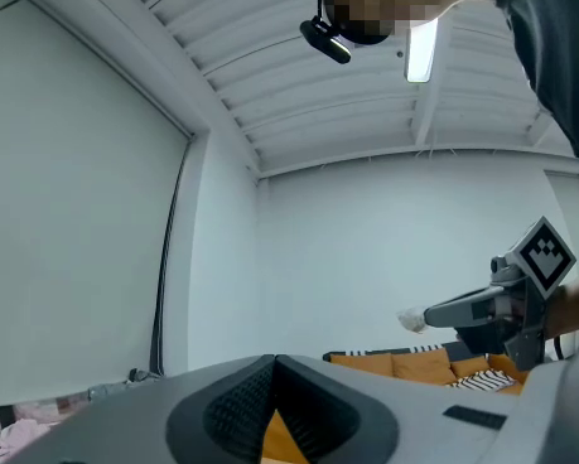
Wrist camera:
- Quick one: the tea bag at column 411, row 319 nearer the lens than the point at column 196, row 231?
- Yes.
